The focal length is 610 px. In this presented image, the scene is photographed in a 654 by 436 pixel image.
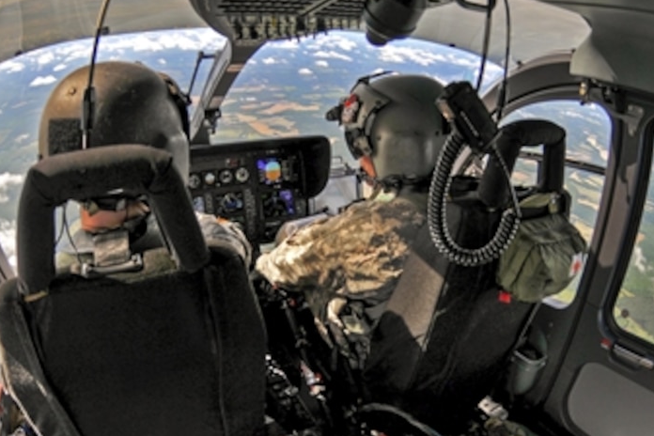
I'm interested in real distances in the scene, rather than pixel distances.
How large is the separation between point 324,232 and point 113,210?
111 cm

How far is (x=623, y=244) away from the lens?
2.86m

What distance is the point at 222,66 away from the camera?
3.74 m

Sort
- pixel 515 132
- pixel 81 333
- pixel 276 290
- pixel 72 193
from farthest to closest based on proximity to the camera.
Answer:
pixel 276 290
pixel 515 132
pixel 81 333
pixel 72 193

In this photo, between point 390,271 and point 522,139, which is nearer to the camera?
point 522,139

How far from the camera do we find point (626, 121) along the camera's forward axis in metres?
2.68

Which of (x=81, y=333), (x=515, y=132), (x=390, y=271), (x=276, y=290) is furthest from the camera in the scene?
(x=276, y=290)

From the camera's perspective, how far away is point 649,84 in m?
2.40

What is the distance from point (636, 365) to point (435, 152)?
4.53ft

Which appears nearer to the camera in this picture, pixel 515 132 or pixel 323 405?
pixel 515 132

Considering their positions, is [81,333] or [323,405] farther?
[323,405]

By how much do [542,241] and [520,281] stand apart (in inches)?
6.5

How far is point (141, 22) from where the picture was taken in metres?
5.98

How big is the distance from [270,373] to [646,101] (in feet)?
6.84

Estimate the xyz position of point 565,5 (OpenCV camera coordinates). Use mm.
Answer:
(869, -776, 2193)

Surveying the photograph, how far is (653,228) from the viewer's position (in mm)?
2833

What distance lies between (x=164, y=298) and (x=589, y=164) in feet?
7.67

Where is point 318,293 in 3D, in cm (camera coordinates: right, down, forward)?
(-4, 34, 276)

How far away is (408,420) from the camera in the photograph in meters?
2.35

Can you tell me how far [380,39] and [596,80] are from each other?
1049 millimetres

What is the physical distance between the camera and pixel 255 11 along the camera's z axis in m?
2.77

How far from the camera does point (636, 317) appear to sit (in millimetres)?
2924

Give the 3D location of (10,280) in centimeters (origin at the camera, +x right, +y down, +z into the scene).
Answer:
(-78, 15, 151)
